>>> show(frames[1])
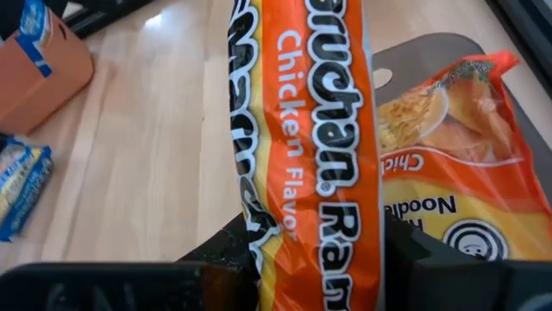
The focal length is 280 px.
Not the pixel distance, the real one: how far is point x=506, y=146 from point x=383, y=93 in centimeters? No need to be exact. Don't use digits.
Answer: eight centimetres
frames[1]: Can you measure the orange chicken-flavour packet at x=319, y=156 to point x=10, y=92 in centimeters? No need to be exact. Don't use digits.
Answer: fifty-nine centimetres
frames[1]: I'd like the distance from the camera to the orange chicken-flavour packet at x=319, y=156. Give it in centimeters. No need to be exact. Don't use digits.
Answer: six centimetres
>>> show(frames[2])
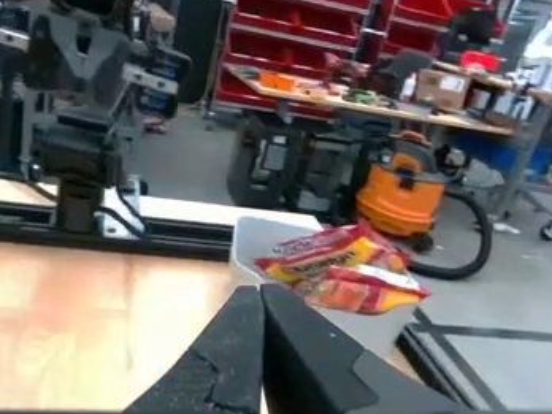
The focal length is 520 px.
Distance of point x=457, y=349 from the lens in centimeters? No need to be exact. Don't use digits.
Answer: two hundred twenty-five centimetres
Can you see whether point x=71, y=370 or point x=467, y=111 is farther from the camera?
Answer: point x=467, y=111
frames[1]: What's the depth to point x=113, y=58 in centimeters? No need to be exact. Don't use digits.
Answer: forty-eight centimetres
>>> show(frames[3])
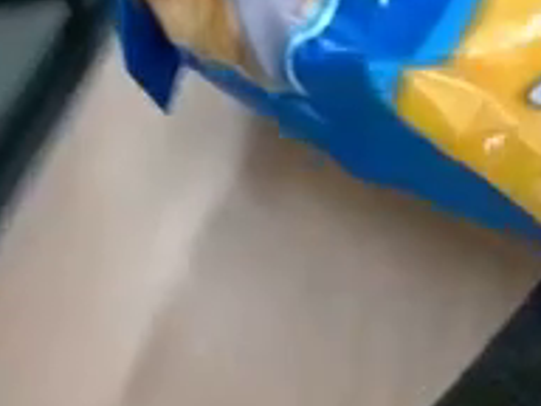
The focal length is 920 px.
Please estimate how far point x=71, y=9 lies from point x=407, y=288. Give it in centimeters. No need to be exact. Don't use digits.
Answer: twelve centimetres
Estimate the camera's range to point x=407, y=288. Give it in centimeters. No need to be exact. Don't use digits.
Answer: fourteen centimetres
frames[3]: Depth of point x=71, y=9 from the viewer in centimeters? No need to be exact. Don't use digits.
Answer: twenty-two centimetres
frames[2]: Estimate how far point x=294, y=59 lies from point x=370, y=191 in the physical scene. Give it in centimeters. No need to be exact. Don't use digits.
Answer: one hundred eighty-two centimetres
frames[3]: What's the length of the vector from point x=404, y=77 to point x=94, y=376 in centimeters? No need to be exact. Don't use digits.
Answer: eight centimetres
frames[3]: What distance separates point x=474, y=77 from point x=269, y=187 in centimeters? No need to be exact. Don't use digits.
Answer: six centimetres
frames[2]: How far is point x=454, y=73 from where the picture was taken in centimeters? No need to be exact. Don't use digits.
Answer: three hundred fifty-eight centimetres
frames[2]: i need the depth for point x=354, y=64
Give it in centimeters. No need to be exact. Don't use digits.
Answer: three hundred forty-two centimetres
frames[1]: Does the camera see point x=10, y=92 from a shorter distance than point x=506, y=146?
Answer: no
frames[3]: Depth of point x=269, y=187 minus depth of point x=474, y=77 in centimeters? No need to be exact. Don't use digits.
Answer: five centimetres
